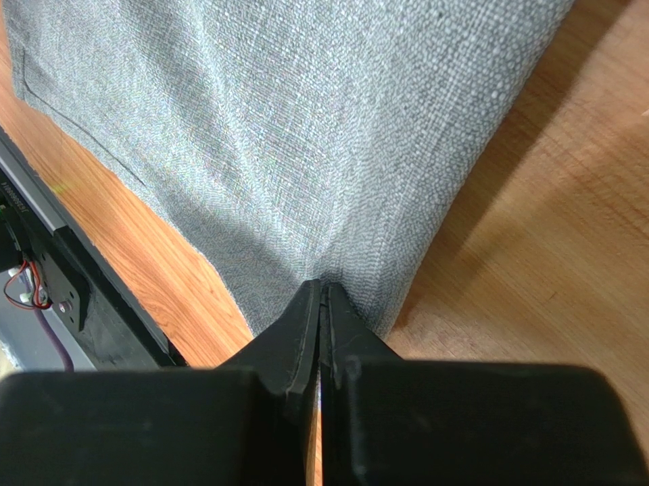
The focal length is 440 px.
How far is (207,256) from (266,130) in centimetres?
7.1

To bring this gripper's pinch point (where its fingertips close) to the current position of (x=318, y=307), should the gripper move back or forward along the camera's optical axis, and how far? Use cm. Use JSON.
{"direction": "back", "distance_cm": 3.0}

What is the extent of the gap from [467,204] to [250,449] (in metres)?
0.091

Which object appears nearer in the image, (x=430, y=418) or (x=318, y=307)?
(x=430, y=418)

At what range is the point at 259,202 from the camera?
159 mm

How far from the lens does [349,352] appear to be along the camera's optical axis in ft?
0.285

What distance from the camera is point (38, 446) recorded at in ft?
0.101

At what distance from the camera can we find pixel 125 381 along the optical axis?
0.112 feet

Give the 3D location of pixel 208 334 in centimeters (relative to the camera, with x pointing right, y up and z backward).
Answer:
(-6.2, -4.9, -23.4)

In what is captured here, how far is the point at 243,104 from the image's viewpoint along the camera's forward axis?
5.53 inches

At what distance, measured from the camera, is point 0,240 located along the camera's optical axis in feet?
1.090

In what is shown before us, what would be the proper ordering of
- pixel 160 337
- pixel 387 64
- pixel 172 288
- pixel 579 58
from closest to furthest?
pixel 579 58, pixel 387 64, pixel 172 288, pixel 160 337

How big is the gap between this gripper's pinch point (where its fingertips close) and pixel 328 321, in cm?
4.2

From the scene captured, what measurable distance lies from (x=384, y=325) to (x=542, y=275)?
0.162ft

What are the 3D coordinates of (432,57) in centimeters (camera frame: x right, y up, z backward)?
(2.4, 4.1, -9.7)

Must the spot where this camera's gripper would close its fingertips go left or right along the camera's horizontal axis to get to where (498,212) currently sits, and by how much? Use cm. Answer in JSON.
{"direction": "right", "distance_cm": 4.5}

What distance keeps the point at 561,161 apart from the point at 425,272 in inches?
1.90

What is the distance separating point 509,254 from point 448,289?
0.022 metres

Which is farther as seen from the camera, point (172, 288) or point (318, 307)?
point (172, 288)

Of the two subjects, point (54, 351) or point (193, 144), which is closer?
point (193, 144)

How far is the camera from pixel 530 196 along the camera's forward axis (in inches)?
3.98

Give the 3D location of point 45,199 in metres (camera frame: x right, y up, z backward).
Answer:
(-0.219, 0.034, -0.338)

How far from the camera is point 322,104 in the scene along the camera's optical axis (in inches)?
4.94

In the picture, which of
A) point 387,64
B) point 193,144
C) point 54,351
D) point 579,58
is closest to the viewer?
point 579,58

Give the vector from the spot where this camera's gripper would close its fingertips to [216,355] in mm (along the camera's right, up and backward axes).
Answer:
(-57, -45, -88)

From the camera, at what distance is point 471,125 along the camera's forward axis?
9.8 centimetres

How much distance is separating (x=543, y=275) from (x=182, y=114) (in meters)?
0.136
